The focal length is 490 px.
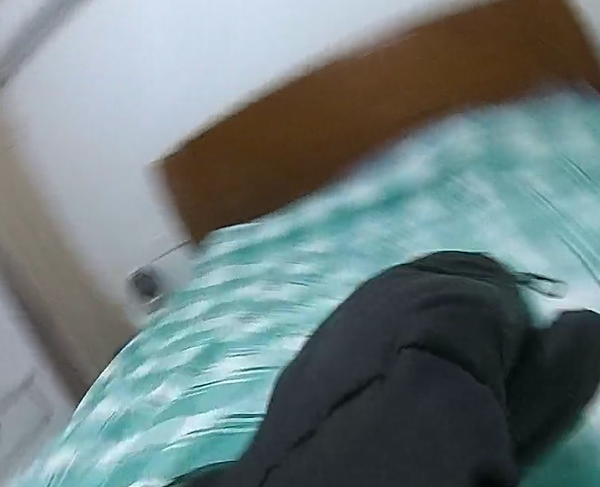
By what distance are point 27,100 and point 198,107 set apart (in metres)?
1.05

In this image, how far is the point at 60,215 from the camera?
2438 millimetres

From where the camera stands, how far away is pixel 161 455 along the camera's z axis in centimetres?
55.4

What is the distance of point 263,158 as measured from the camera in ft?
6.55

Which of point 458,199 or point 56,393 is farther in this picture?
point 56,393

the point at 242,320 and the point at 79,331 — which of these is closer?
the point at 242,320

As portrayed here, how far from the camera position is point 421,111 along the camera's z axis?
5.792 feet

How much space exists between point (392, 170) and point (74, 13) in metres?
1.81

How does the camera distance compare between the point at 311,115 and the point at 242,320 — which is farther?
the point at 311,115

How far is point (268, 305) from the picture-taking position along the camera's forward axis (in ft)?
3.39

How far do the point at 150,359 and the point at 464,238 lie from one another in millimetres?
741

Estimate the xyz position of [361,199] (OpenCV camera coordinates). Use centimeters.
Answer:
(18.7, -13.9, 150.1)

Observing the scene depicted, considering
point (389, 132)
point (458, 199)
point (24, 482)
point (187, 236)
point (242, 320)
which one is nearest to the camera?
point (24, 482)

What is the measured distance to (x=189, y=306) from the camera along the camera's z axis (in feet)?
4.69

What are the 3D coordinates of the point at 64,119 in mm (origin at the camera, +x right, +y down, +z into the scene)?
(-1196, -715, 2268)

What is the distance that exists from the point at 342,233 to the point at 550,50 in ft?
3.64

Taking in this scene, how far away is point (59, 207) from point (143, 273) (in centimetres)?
68.2

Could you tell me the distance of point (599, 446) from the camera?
0.26m

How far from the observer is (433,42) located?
1.72 metres

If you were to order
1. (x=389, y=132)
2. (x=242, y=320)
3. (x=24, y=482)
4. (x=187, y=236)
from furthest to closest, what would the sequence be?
1. (x=187, y=236)
2. (x=389, y=132)
3. (x=242, y=320)
4. (x=24, y=482)

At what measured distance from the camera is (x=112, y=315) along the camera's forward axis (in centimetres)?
244.7

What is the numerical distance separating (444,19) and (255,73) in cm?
80.3

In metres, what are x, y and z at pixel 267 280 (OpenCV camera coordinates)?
(-0.086, 0.098, 1.298)
